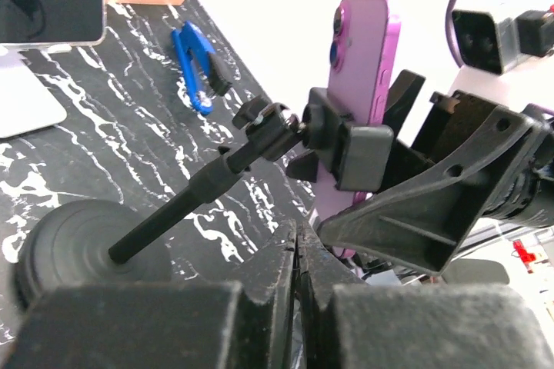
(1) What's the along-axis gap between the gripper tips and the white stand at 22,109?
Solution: The white stand: 141 millimeters.
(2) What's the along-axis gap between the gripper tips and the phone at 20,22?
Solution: The phone at 20,22: 155 millimeters.
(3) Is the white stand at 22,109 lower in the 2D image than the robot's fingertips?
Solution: No.
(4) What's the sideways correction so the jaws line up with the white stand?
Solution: Roughly 227 millimeters to the left.
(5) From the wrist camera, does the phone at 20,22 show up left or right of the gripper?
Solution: left
